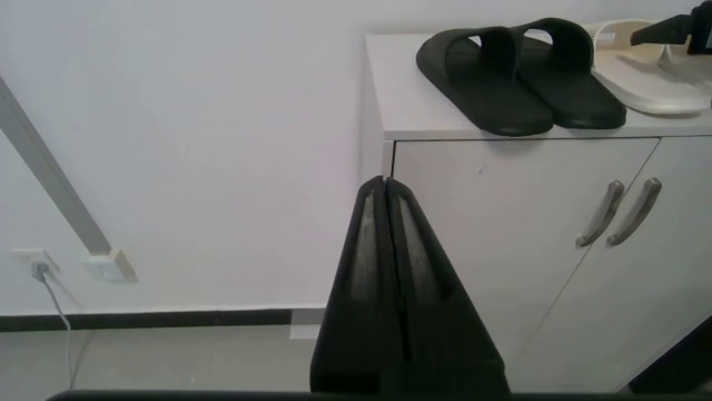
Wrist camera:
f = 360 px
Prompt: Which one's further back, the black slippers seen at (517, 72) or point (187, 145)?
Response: Point (187, 145)

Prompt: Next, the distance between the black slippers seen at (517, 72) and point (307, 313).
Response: Roughly 33.1 inches

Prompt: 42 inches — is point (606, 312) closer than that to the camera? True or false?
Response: True

